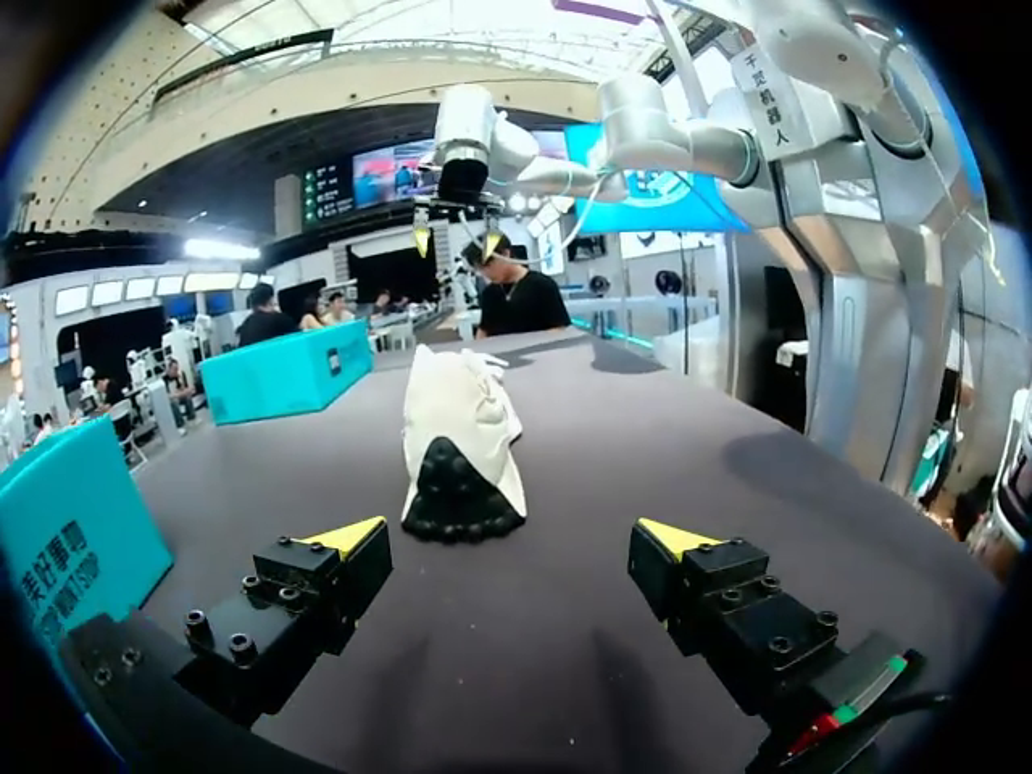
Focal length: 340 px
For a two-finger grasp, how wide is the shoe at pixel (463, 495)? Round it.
about 7 cm
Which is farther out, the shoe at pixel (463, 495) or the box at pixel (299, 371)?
the box
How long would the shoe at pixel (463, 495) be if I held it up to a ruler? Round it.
about 13 cm
